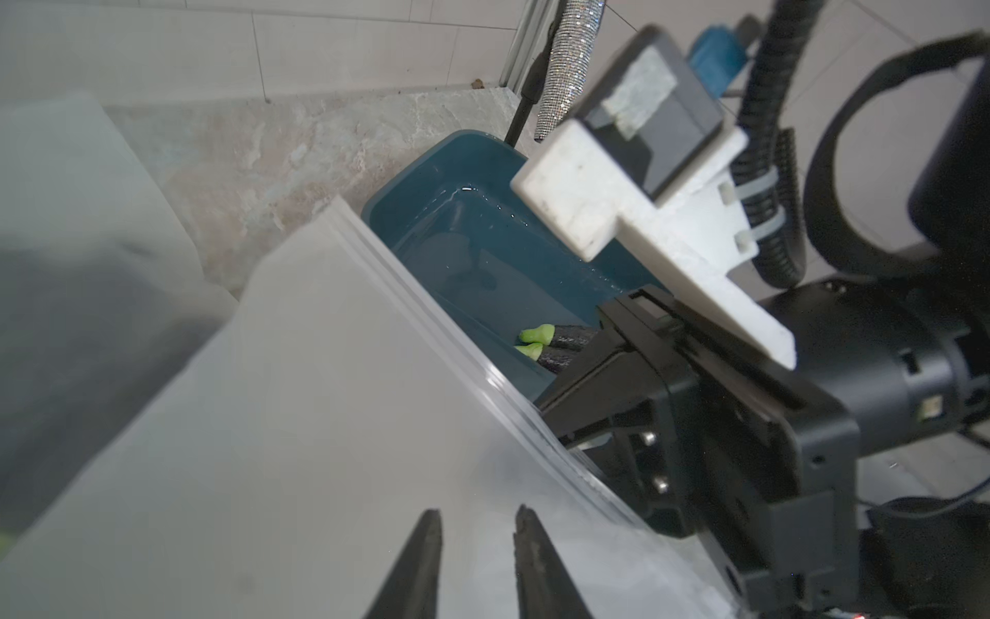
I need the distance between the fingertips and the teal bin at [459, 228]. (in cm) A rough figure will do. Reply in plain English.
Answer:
About 35 cm from the teal bin.
